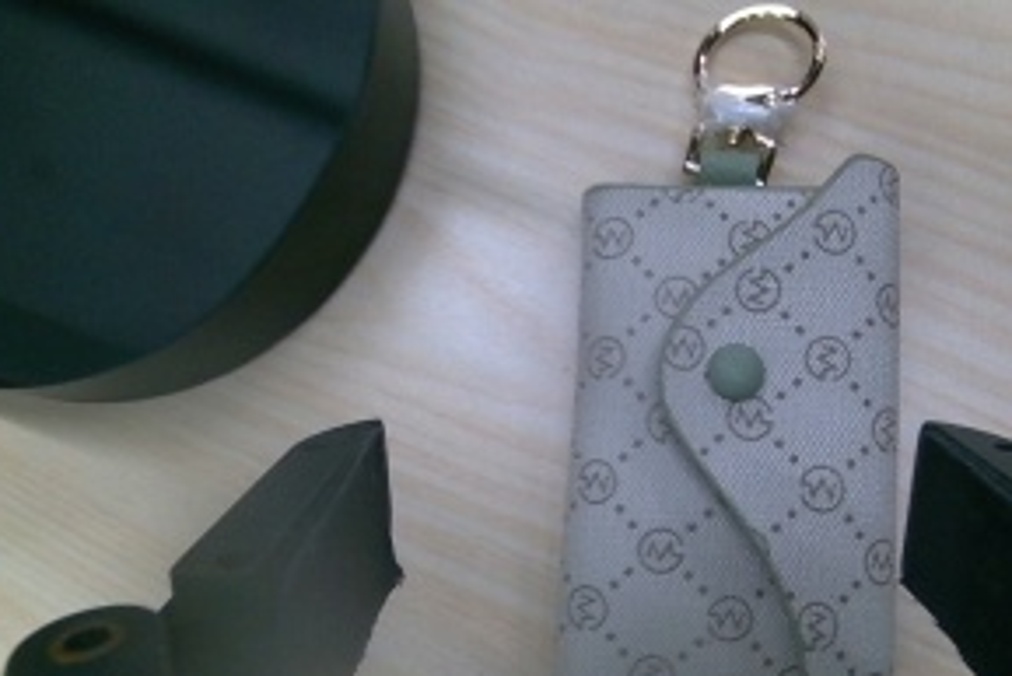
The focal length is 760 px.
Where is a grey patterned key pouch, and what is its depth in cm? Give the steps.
Pixel: (726, 600)
Endpoints: (583, 351), (894, 371)
Span in pixels = sqrt((894 - 583)**2 + (371 - 351)**2) = 312 px
Actual span ~ 5.9 cm
Depth = focal length * actual span / span in pixels = 760 * 5.9 / 312 = 14.4 cm
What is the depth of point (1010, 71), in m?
0.168
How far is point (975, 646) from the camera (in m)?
0.088
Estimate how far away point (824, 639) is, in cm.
13.4
